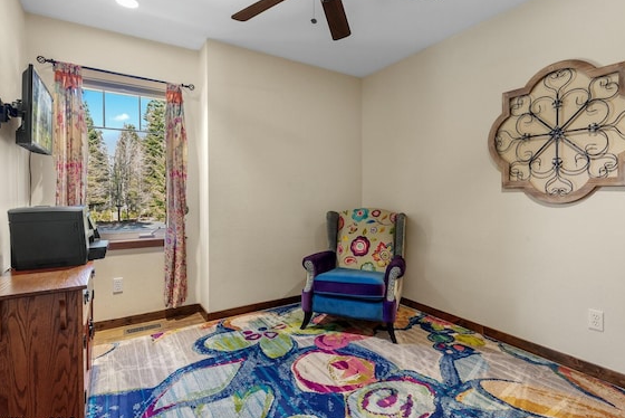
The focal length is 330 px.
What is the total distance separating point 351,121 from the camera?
13.4 feet

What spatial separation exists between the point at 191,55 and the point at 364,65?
1859mm

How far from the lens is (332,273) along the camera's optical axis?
3.05 metres

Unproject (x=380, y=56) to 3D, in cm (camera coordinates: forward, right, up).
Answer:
(350, 72, 162)

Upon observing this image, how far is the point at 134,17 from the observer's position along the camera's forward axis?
276 cm

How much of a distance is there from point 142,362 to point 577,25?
12.6 feet

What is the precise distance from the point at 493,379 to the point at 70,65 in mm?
3955

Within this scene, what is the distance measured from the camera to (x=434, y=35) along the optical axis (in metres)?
3.03

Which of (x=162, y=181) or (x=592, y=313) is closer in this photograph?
(x=592, y=313)

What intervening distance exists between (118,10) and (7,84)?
3.30 feet

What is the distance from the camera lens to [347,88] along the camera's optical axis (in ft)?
13.3

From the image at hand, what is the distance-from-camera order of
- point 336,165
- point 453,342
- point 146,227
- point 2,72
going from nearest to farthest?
point 2,72
point 453,342
point 146,227
point 336,165

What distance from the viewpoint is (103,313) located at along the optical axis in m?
3.02

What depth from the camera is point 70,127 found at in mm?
2746

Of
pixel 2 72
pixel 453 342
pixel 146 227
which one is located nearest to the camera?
pixel 2 72

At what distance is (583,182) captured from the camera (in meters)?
2.21

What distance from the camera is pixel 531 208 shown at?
8.19 feet

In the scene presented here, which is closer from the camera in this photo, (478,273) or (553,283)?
(553,283)

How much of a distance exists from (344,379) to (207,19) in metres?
2.98

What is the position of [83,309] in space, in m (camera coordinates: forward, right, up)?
(1.58, -1.07, -0.47)

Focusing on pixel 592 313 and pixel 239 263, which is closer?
pixel 592 313

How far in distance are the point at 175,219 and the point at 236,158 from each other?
82cm

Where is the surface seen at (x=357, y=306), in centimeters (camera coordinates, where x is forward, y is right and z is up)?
(280, 39, -82)
